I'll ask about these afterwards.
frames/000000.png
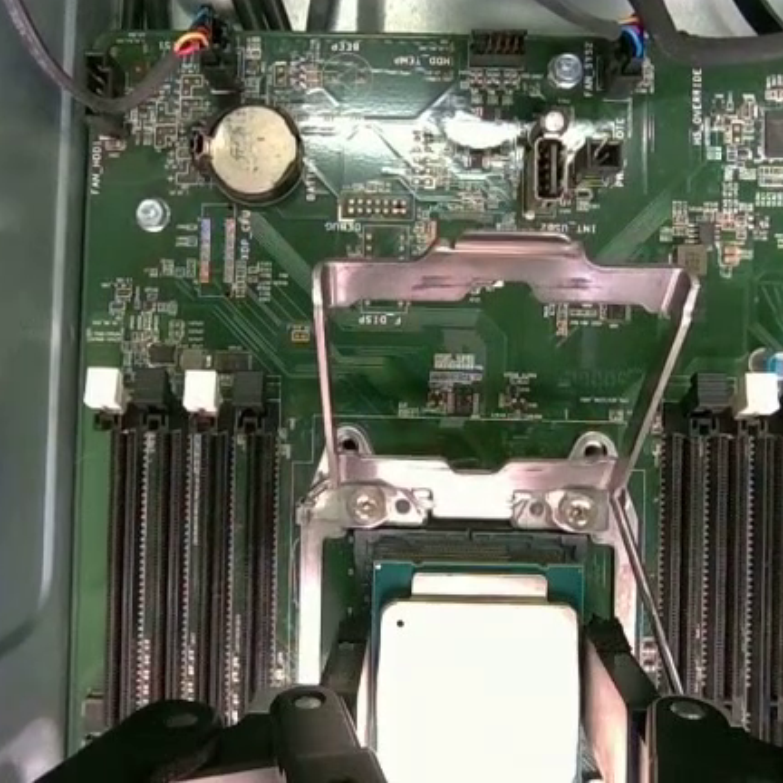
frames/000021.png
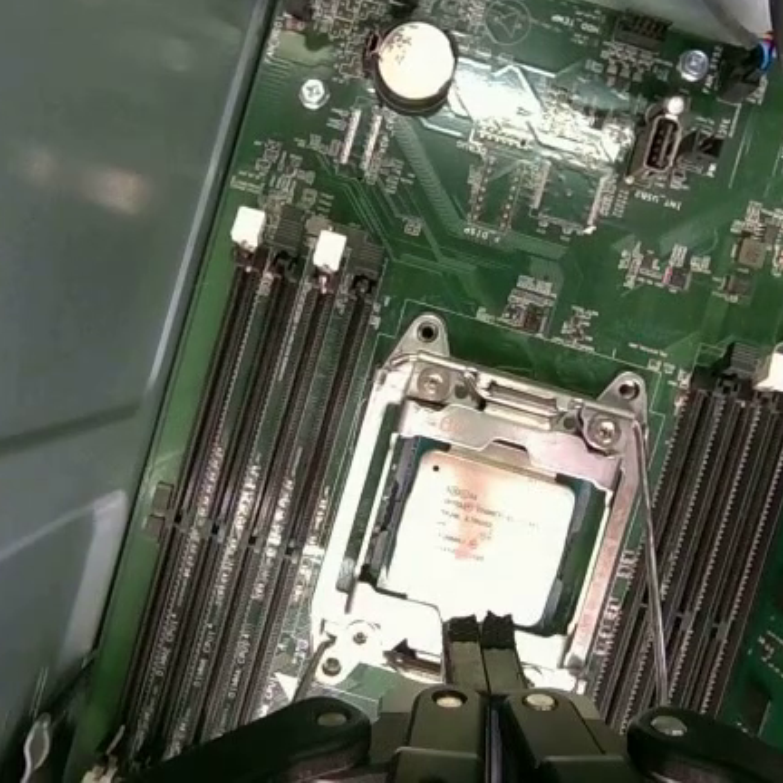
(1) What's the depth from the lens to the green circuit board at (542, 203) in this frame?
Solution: Roughly 191 millimeters.
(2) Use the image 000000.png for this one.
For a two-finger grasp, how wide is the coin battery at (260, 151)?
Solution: The coin battery at (260, 151): about 23 millimeters.
